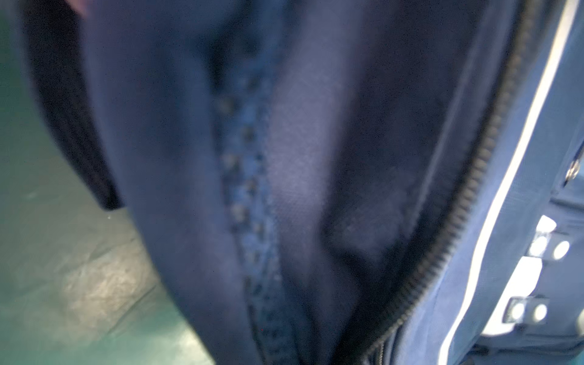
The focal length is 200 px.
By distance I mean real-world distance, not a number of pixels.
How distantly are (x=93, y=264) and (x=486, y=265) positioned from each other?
0.223 m

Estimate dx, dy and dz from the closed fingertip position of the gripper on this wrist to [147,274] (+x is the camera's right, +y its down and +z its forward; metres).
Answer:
(-0.067, -0.012, 0.001)

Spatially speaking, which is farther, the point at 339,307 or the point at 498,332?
the point at 498,332

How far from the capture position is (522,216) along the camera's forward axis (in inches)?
5.18

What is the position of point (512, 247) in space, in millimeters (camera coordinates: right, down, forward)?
(151, 38, 138)

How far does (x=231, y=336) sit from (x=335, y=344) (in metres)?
0.038

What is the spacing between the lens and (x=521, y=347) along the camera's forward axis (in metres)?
0.171

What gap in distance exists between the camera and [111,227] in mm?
89

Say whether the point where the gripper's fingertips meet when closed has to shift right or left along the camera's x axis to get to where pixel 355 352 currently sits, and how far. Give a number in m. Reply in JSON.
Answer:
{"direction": "right", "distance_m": 0.022}

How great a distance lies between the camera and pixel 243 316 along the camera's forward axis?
65mm

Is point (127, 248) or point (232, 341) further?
point (127, 248)

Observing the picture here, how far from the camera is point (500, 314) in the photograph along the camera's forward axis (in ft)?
0.551

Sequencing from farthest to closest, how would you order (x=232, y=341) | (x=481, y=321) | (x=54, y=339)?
(x=481, y=321), (x=54, y=339), (x=232, y=341)

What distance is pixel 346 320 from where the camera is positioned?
0.077 m

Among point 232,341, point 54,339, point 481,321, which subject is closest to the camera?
point 232,341

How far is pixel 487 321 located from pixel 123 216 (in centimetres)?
26.1

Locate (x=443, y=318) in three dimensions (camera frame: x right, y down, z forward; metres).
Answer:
(0.100, 0.078, 0.131)

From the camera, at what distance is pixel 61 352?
8.7 cm

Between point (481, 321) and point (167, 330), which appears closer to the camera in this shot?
point (167, 330)

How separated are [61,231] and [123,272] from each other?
2.8cm

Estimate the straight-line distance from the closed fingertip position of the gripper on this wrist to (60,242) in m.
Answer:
0.099

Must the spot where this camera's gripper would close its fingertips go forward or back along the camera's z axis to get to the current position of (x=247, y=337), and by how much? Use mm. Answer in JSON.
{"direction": "back", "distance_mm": 29}

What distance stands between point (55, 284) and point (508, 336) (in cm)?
30.3

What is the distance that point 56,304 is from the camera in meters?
0.084

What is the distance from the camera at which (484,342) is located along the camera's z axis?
174mm

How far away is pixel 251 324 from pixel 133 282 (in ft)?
0.219

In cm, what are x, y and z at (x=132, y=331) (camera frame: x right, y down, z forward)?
(-7.4, 6.3, 9.6)
